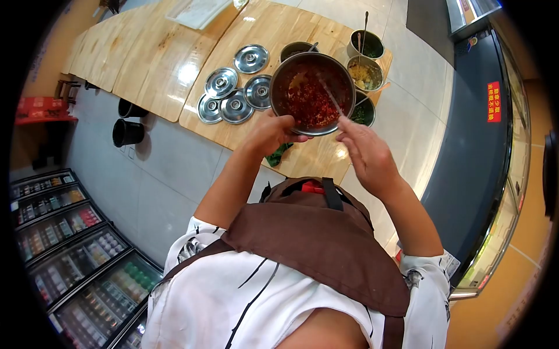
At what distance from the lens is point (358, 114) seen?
0.653 meters

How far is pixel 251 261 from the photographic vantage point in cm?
16.8

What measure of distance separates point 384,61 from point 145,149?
1881 mm

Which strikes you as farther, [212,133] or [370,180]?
[212,133]

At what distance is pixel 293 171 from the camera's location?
0.722m

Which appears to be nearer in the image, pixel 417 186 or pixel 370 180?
pixel 370 180

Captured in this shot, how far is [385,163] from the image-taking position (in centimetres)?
21.3

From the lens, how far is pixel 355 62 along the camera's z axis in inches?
22.69

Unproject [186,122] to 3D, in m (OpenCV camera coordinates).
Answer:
(-0.448, -0.249, 0.720)

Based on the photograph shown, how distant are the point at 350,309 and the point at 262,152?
26.9 centimetres

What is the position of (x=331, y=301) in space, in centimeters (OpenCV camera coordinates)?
(4.3, 11.2, 12.6)

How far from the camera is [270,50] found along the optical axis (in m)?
0.658

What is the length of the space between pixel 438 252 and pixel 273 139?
38.0 cm

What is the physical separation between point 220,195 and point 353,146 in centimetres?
23.0

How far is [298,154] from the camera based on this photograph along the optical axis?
710 millimetres

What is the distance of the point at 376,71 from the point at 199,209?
2.541 feet

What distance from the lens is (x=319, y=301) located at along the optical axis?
0.128 m

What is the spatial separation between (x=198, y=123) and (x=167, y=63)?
18.04 inches

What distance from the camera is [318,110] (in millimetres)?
379

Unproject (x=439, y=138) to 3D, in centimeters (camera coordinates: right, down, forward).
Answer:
(157.5, -37.2, 127.2)

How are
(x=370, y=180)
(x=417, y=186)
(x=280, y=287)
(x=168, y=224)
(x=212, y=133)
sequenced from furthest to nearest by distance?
1. (x=417, y=186)
2. (x=168, y=224)
3. (x=212, y=133)
4. (x=370, y=180)
5. (x=280, y=287)

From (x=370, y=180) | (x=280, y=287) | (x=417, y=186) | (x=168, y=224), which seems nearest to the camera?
(x=280, y=287)

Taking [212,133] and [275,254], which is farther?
[212,133]
